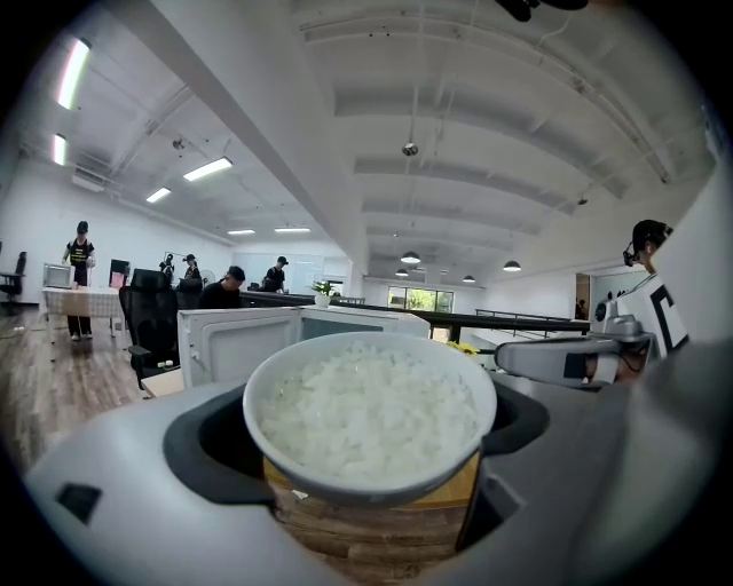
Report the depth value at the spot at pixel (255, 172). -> 2.592 meters
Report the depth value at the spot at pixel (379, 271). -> 6.547 meters
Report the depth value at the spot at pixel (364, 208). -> 4.316 meters
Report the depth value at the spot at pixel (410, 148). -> 1.646 meters
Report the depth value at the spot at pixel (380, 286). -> 6.556 meters
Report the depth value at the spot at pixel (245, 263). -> 4.837 meters
